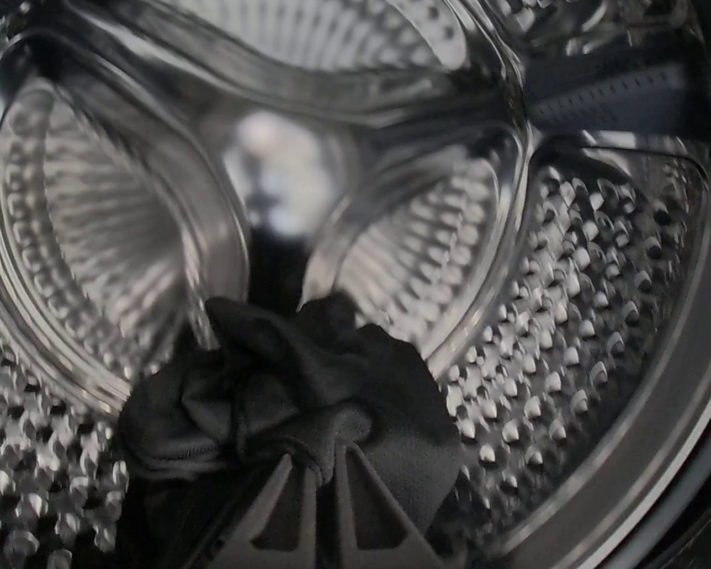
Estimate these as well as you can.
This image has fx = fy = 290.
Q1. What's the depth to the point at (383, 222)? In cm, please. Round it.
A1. Approximately 22 centimeters

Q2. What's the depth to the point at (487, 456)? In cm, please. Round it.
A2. Approximately 21 centimeters

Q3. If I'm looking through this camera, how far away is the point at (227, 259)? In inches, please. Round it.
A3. Approximately 7 inches

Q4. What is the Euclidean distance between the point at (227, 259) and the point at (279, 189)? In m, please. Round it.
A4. Approximately 0.06 meters

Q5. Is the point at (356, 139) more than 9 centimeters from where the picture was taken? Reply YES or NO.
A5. YES

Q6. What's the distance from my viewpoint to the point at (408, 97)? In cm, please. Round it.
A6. Approximately 19 centimeters

